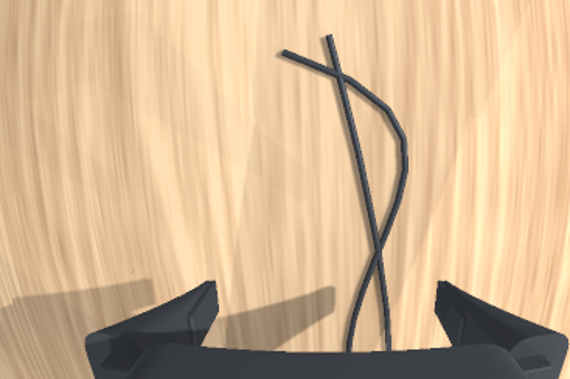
- fingers to the surface at column 257, row 224 forward along the gripper's axis: 3.7 cm
- the surface at column 257, row 224 vertical alignment error from the tool axis, hand camera: Up by 1.8 cm
- sideways offset of the surface at column 257, row 224 from fingertips: Left by 3.1 cm
